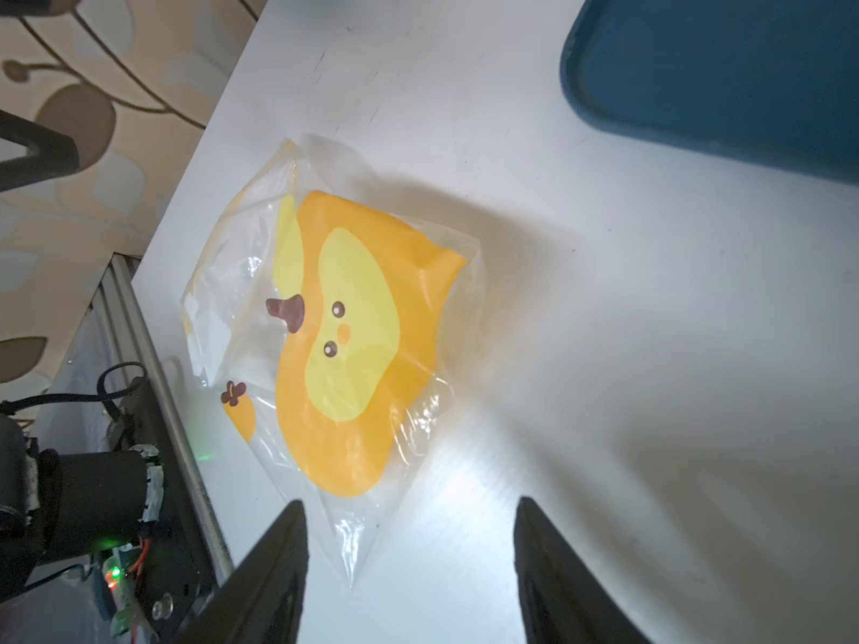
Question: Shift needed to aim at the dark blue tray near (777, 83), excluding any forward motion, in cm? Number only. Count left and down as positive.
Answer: -12.1, -9.9

